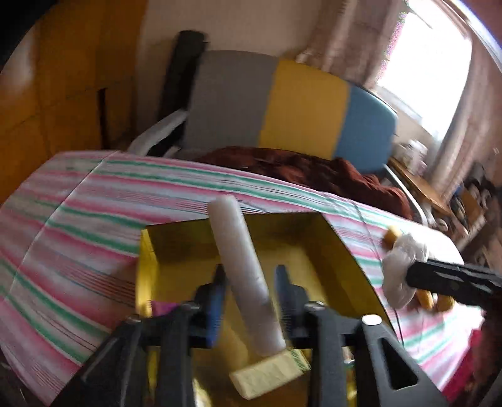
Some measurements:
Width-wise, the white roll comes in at 2.0 centimeters.
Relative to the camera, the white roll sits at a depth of 10.2 centimeters.
